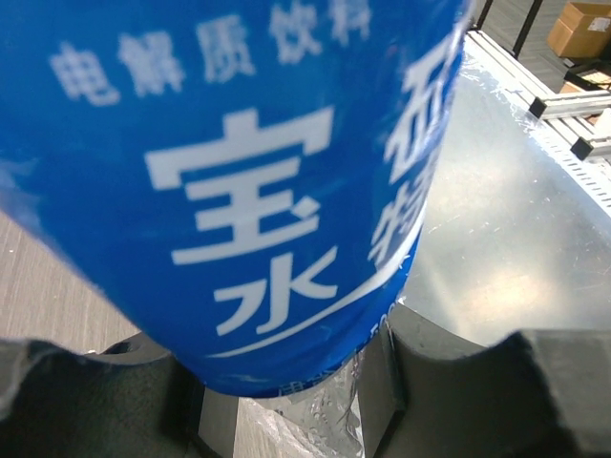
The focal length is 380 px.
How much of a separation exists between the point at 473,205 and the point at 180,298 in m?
0.520

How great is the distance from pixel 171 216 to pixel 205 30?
0.021m

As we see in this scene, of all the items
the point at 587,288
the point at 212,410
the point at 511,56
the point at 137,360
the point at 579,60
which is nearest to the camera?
the point at 137,360

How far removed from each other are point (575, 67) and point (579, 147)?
2.688m

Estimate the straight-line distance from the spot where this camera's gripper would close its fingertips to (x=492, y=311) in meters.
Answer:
0.339

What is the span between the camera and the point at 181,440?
0.238ft

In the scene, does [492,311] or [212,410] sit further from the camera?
[492,311]

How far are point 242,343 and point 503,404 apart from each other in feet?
0.131

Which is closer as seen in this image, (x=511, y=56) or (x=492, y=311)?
(x=492, y=311)

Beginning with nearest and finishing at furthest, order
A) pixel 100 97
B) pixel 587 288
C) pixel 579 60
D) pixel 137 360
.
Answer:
pixel 100 97 < pixel 137 360 < pixel 587 288 < pixel 579 60

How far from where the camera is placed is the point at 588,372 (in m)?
0.033

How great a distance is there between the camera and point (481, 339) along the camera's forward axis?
387mm

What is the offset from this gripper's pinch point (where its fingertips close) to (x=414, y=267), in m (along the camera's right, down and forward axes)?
(0.131, 0.025, 0.291)

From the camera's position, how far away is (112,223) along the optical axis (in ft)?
0.145

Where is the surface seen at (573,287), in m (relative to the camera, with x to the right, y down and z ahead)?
(0.312, 0.066, 0.434)

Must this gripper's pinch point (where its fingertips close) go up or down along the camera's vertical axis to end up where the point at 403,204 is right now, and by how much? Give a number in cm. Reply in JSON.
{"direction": "up", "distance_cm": 2.2}

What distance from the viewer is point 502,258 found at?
45.5 centimetres

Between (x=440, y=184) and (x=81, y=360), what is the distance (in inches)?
21.35

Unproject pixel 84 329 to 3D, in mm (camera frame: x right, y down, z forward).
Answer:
(-221, 98, 369)

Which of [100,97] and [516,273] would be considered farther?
[516,273]

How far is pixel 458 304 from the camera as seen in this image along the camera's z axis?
411 millimetres

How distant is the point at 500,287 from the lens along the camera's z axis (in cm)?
42.8

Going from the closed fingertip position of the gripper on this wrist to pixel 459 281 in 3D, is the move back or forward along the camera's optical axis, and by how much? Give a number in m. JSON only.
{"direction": "forward", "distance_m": 0.281}

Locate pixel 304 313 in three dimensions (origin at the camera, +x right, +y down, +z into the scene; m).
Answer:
(0.000, 0.014, 0.062)

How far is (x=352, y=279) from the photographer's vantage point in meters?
0.062

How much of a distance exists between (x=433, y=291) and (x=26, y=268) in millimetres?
454

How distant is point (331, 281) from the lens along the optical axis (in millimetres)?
59
